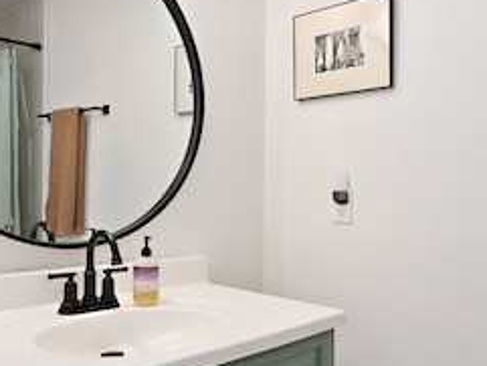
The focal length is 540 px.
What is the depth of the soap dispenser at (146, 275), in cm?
137.7
